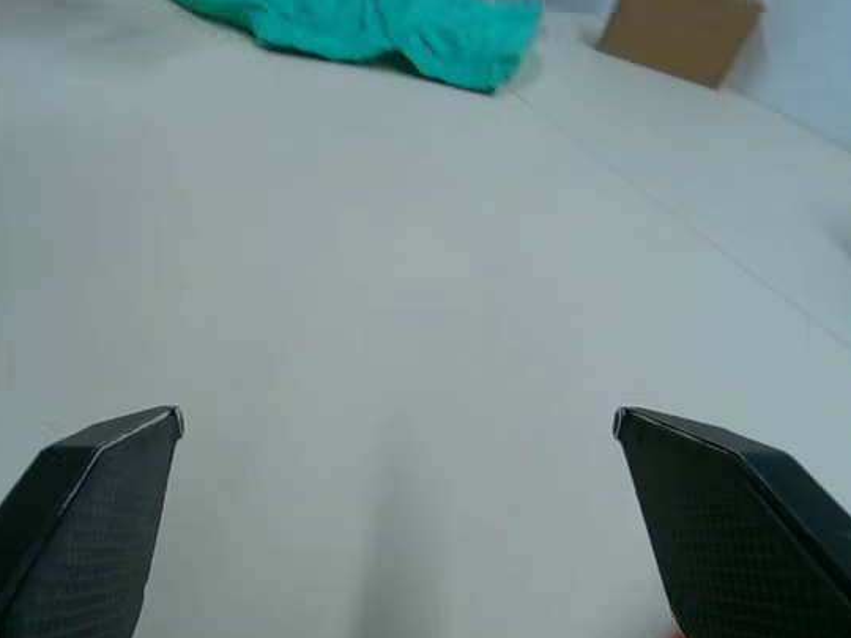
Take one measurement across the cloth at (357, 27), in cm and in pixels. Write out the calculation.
Real size ≈ 27.2 cm
Edge pixels: (198, 13), (528, 44)
Size in the image = √((528 - 198)² + (44 - 13)²) = 331 px
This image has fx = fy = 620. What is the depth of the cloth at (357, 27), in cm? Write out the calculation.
Depth = focal length · real size / size in the image = 620 · 27.2 / 331 = 50.9 cm
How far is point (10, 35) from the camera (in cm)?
38.6
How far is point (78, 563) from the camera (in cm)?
6.5
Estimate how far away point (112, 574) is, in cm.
7.4
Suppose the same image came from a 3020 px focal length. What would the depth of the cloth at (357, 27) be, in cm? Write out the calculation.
Depth = focal length · real size / size in the image = 3020 · 27.2 / 331 = 248.2 cm
